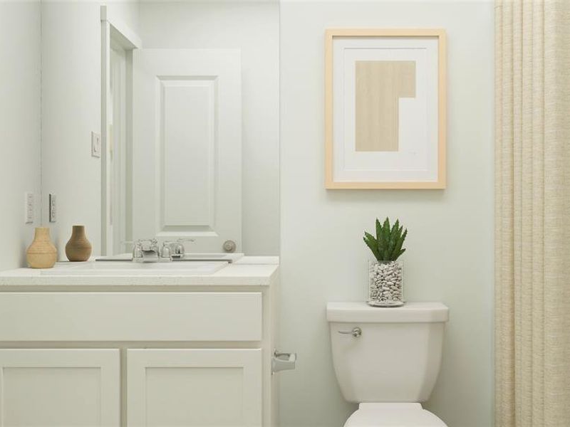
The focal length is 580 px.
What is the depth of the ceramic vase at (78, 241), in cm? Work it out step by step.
Endpoints: (78, 225), (78, 262)
Actual size: about 13.1 cm
Size in the image = 262 - 225 = 37 px
Distance = focal length * actual size / size in the image = 580 * 13.1 / 37 = 205.4 cm
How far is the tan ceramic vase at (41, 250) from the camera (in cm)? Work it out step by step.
Endpoints: (41, 226), (41, 268)
Actual size: about 13.9 cm
Size in the image = 268 - 226 = 42 px
Distance = focal length * actual size / size in the image = 580 * 13.9 / 42 = 192.0 cm
